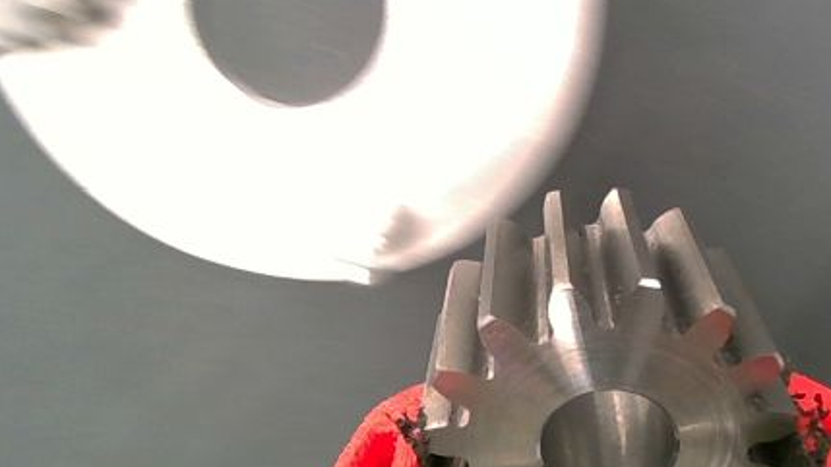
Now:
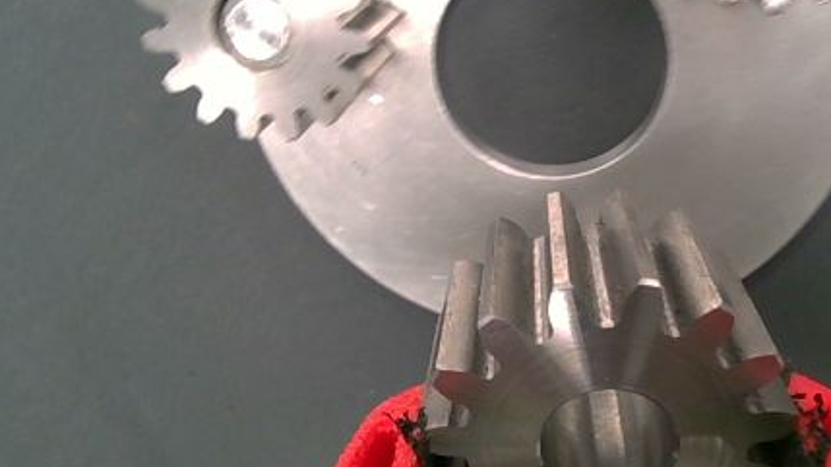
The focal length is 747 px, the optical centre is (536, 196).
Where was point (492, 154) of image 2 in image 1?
[242, 95]
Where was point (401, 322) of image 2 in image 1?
[184, 277]
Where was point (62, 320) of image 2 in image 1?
out of view
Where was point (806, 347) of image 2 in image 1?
hidden
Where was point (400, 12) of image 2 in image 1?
out of view
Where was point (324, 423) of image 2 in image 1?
[123, 392]
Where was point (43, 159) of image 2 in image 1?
out of view
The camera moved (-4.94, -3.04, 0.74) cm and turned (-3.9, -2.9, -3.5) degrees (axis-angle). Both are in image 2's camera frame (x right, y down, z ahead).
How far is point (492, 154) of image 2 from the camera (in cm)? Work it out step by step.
In image 1: (242, 95)
Lens distortion: small
Corrected for the turn = (242, 95) rotated by (3.9, 2.9, 3.5) degrees = (290, 28)
Disparity in x = 290 - 492 = -202 px
Pixels from centre = 290 - 536 = -246 px
Depth = (focal length * move right - pixels from centre * move ahead) / disparity = (747 * (-4.94) - (-246) * 0.74) / (-202) = (-3690.18 - (-182.04)) / (-202) = -3508.14 / (-202) = 17.4 cm
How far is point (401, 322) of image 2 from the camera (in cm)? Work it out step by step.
In image 1: (184, 277)
Lens distortion: small
Corrected for the turn = (184, 277) rotated by (3.9, 2.9, 3.5) degrees = (228, 205)
Disparity in x = 228 - 401 = -173 px
Pixels from centre = 228 - 536 = -308 px
Depth = (focal length * move right - pixels from centre * move ahead) / disparity = (747 * (-4.94) - (-308) * 0.74) / (-173) = (-3690.18 - (-227.92)) / (-173) = -3462.26 / (-173) = 20.0 cm
